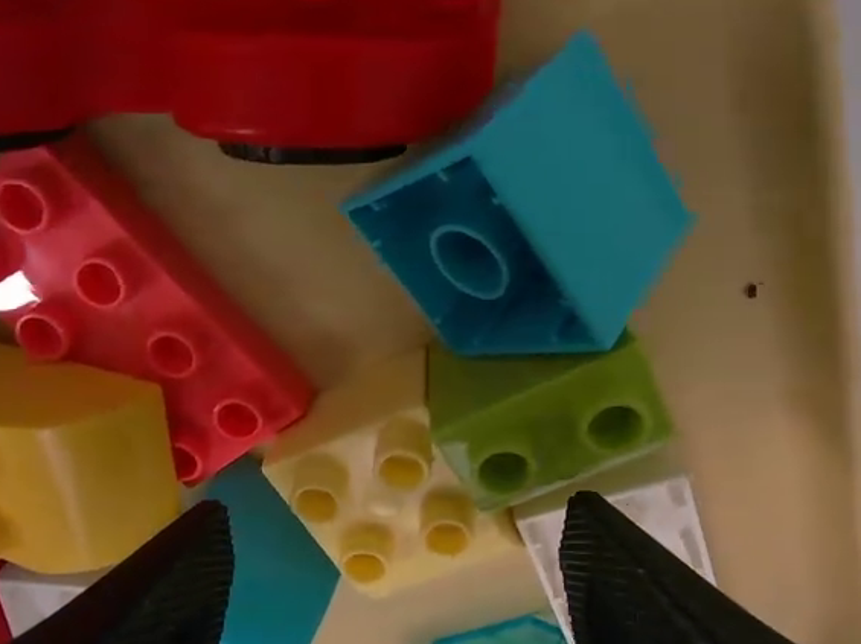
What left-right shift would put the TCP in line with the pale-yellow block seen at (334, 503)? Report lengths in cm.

left: 1.1 centimeters

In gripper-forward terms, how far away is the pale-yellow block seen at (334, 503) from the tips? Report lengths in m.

0.008 meters

